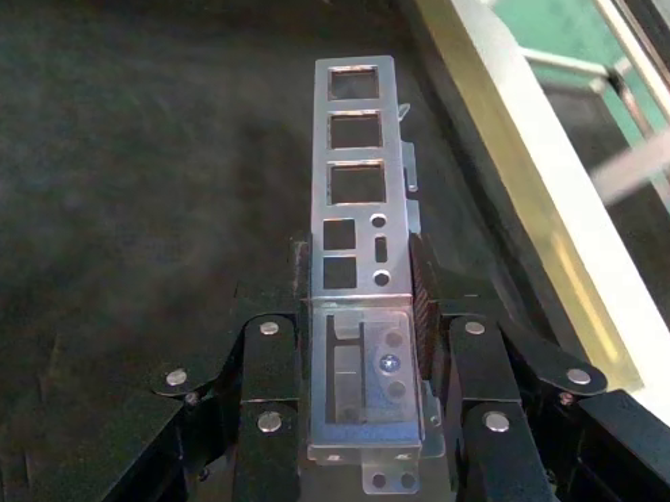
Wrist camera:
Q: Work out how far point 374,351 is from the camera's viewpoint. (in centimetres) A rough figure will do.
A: About 15 cm.
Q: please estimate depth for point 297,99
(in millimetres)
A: Maybe 268 mm.
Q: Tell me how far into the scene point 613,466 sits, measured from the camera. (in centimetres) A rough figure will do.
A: It's 9 cm away.
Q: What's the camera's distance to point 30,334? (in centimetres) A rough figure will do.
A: 17 cm or so.
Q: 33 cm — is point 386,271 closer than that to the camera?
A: Yes.
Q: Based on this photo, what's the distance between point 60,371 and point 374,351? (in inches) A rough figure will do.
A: It's about 4 in.
